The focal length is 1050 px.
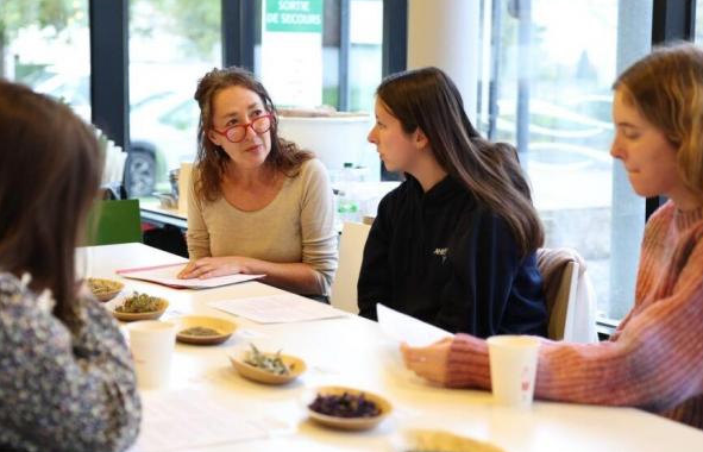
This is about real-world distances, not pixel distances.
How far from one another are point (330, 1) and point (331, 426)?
393 cm

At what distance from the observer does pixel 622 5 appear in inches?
149

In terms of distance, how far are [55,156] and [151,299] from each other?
1.06 meters

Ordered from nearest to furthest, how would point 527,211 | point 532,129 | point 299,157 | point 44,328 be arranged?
point 44,328 → point 527,211 → point 299,157 → point 532,129

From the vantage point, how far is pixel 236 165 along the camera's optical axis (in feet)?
10.6

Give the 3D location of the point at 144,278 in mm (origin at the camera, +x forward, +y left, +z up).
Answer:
(2853, 563, -144)

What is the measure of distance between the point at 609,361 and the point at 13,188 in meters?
0.96

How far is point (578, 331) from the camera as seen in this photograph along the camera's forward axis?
2.51 meters

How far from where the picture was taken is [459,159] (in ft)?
8.39

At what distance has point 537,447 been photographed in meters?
1.54

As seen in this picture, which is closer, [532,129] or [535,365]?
[535,365]

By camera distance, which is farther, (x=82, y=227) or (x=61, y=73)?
(x=61, y=73)

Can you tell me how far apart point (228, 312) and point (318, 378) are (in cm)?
60

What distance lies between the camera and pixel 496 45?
181 inches

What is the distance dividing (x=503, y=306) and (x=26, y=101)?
4.41 feet

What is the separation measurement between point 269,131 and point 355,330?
104 centimetres

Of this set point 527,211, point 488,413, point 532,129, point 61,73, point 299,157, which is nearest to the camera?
point 488,413

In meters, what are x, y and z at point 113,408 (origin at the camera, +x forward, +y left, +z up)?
(1.42, 0.32, -0.25)

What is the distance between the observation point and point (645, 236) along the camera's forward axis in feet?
6.61

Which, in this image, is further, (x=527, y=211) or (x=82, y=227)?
(x=527, y=211)

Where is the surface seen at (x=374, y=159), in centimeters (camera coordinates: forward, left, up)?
(475, -10, 30)

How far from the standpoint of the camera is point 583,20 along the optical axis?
414cm

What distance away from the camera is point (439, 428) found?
1616 millimetres
